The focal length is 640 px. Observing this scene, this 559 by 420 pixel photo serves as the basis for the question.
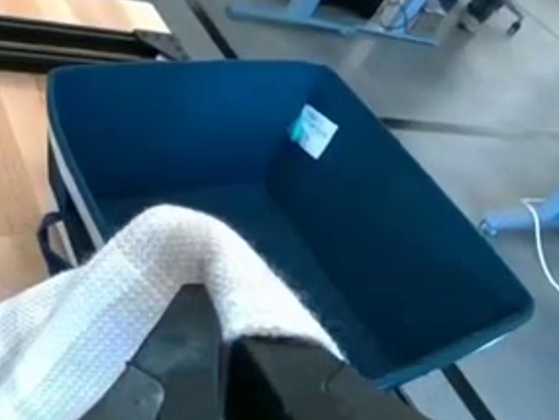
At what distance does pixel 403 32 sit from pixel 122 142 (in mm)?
3234

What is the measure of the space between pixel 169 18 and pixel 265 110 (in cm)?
200.0

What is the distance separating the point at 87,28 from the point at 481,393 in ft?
4.896

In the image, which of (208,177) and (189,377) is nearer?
(189,377)

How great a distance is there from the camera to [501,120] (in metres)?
3.286

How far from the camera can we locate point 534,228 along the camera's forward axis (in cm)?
263.6

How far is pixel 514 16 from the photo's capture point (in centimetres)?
473.3

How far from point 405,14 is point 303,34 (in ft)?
2.477

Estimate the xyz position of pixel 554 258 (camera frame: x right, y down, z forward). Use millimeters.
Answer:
(973, 175, 2563)

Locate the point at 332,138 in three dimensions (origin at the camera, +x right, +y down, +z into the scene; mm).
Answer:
(43, -64, 587)

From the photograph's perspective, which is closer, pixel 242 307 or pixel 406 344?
pixel 242 307

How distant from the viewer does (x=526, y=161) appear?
304.1cm

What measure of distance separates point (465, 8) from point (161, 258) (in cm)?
442.9

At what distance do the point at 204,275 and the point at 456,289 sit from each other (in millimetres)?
426

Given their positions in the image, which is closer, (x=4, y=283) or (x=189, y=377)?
(x=189, y=377)

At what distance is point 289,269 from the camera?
58.4cm

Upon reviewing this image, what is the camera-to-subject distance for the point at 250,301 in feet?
0.311

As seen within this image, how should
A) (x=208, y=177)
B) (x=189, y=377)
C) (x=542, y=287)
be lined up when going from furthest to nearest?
(x=542, y=287) → (x=208, y=177) → (x=189, y=377)

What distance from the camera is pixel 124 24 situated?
783 millimetres

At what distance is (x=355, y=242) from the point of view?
0.573 m

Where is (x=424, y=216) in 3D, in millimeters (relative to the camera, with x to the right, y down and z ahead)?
(108, 5, 524)

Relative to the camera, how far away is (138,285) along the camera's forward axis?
108 millimetres

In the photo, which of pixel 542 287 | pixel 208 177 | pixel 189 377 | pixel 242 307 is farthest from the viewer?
pixel 542 287
